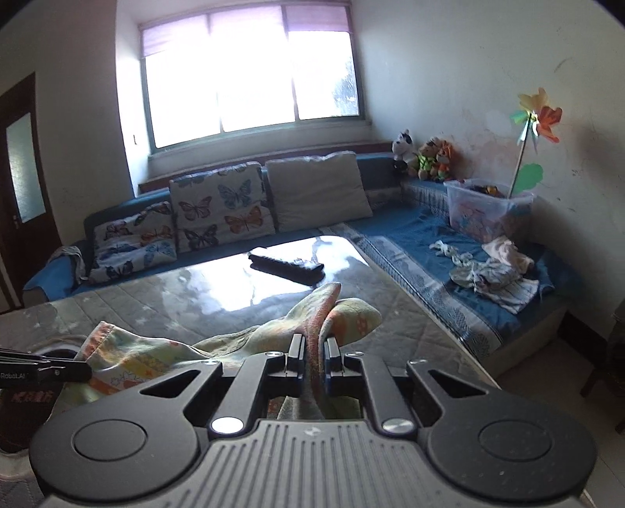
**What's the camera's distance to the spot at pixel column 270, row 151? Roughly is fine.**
I'd say 2.5 metres.

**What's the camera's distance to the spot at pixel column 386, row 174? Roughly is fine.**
I'd say 1.9 metres.

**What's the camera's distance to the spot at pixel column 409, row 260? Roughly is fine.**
I'd say 1.2 metres.

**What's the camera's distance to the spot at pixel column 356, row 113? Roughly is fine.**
I'd say 2.6 metres.

